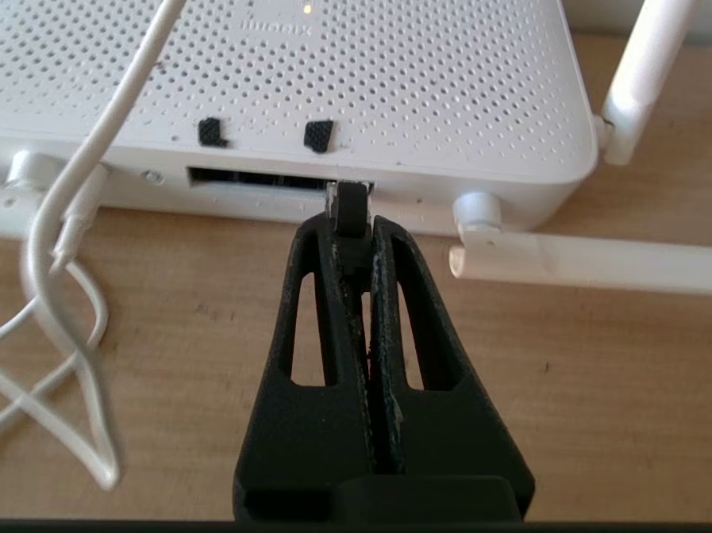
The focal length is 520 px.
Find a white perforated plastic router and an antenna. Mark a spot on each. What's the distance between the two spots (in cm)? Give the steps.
White perforated plastic router: pixel (413, 51), depth: about 19.0 cm
Antenna: pixel (640, 99), depth: about 18.4 cm
Gap in the image plane: about 8.3 cm
Depth gap = 19.0 - 18.4 = 0.6 cm
Distance = sqrt(gap in the image plane^2 + depth gap^2) = sqrt(8.3^2 + 0.6^2) = 8.3 cm
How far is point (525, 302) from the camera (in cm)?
19.0
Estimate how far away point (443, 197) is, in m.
0.178
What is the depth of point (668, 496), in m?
0.158
